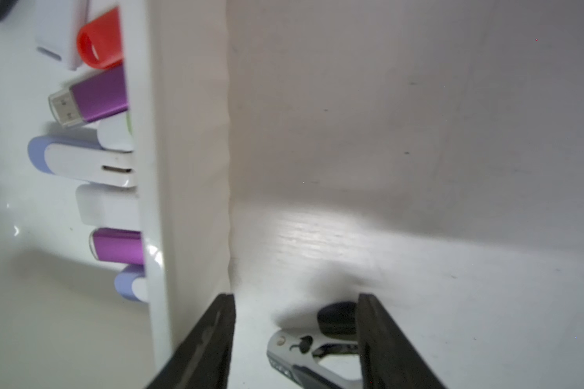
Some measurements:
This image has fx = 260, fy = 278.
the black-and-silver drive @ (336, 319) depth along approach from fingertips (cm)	2.1
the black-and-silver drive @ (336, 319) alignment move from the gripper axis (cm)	2.4 right and 3.5 down
